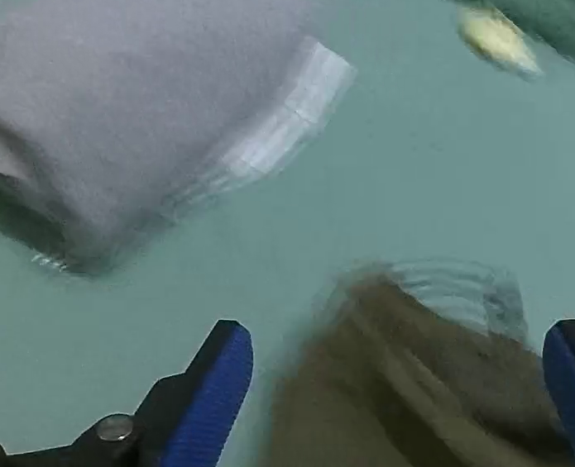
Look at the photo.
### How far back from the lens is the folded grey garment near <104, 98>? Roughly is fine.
Roughly 26 cm.

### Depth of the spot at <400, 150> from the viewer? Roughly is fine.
It's 46 cm away.

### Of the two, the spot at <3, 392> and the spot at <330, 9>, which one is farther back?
The spot at <330, 9>, by depth.

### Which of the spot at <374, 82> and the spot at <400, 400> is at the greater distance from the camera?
The spot at <374, 82> is deeper.

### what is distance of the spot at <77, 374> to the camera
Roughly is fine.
It's about 25 cm away.

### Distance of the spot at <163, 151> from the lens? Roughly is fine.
About 28 cm from the camera.

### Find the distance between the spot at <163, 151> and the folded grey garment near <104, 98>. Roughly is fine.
About 5 cm apart.

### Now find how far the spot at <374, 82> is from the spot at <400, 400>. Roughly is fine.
Around 38 cm.

